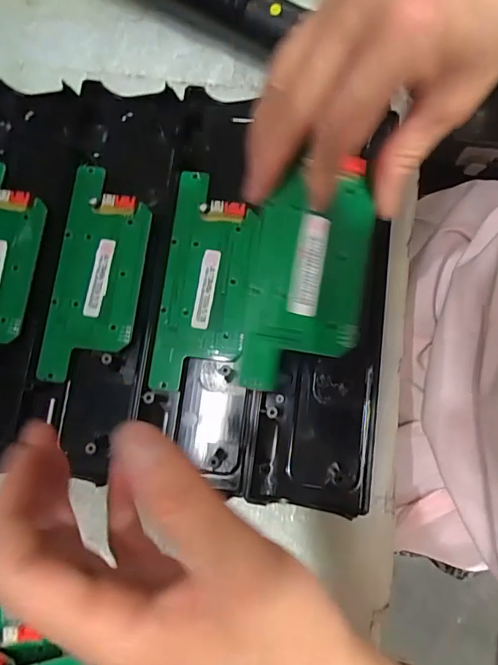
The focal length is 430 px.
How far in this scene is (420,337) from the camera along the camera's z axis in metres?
0.298

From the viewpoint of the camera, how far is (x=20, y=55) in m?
0.308

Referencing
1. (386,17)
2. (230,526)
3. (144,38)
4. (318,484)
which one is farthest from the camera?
(144,38)

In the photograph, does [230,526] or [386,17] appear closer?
[230,526]

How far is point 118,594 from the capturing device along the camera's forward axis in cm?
13.4

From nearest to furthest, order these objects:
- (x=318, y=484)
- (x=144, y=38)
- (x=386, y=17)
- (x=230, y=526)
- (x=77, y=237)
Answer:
(x=230, y=526) < (x=386, y=17) < (x=318, y=484) < (x=77, y=237) < (x=144, y=38)

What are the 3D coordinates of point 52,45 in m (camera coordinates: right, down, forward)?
(-0.140, -0.204, 0.307)

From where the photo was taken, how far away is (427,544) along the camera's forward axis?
32.9cm

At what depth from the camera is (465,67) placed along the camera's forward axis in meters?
0.166

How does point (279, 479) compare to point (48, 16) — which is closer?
point (279, 479)

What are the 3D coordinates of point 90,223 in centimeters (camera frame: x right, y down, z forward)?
(-10.0, -6.9, 27.4)

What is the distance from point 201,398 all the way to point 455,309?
6.60 inches

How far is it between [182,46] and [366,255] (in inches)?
8.48

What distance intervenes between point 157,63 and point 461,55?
0.718 ft

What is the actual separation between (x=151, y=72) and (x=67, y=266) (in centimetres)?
15.1

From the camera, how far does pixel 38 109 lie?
0.966ft

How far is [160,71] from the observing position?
0.302 m

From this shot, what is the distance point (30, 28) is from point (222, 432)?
1.042ft

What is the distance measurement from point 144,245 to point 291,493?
174 mm

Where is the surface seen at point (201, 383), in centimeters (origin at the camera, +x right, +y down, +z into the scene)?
(-2.9, 3.1, 26.3)

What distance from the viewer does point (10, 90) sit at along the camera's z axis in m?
0.293

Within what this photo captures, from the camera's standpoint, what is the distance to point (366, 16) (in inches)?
6.15

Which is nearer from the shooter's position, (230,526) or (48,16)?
(230,526)
